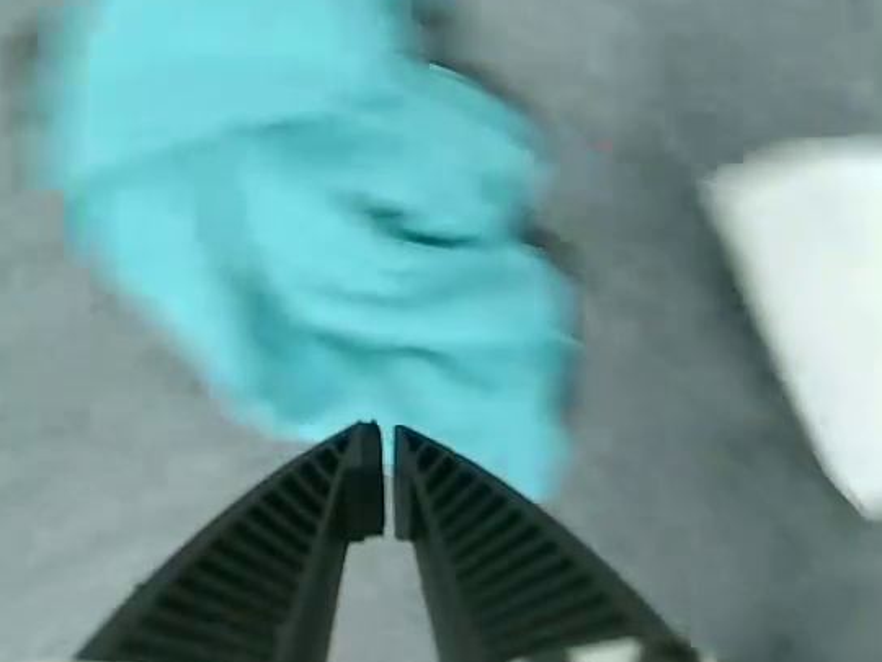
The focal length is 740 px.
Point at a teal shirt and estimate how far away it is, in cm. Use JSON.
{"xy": [317, 206], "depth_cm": 24.0}
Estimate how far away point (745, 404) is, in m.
0.276
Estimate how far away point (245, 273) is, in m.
0.249
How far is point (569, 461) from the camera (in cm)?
28.1
